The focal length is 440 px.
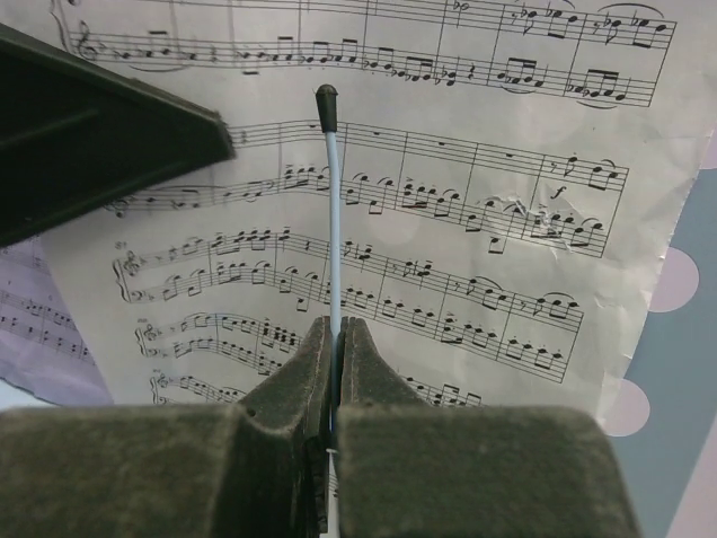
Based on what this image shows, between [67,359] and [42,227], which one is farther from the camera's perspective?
[67,359]

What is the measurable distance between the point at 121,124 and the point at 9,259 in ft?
0.613

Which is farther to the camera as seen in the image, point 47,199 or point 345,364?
point 47,199

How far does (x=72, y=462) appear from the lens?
1.21 inches

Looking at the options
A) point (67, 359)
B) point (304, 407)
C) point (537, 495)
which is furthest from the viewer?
point (67, 359)

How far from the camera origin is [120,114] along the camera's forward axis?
4.98 inches

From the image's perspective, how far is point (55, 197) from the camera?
0.430 feet

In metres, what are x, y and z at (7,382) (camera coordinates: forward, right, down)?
(0.259, -0.208, 0.067)

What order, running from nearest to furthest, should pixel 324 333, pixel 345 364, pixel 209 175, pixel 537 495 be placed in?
pixel 537 495 → pixel 345 364 → pixel 324 333 → pixel 209 175

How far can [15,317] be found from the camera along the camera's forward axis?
255 mm

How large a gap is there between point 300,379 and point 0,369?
0.265m

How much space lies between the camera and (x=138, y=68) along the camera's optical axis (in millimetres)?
136

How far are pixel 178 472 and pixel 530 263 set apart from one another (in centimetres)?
13.7

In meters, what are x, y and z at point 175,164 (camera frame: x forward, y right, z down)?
(0.137, -0.057, -0.033)

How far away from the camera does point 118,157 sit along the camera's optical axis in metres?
0.131

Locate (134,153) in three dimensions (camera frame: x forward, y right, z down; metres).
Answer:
(0.132, -0.067, -0.034)

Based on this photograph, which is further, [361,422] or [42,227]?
[42,227]

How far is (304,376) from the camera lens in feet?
0.308

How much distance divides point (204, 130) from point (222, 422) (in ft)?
0.396

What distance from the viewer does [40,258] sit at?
24.4 centimetres

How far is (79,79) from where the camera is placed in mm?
119

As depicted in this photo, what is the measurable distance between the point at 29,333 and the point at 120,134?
18.6 centimetres

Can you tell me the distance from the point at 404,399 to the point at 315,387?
0.019m
